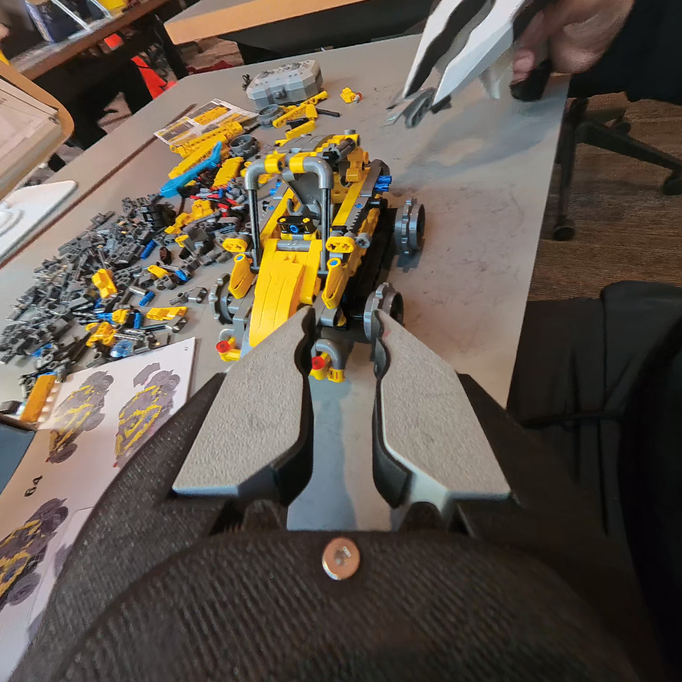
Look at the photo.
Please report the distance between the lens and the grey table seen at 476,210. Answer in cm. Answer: About 24.3 centimetres
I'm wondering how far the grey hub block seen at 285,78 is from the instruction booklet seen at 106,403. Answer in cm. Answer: About 45.8 centimetres
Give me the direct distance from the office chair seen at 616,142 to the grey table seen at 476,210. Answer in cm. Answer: About 123.1 centimetres
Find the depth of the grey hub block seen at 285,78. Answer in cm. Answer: About 42.6 centimetres
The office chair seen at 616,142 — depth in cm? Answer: About 100.7 centimetres
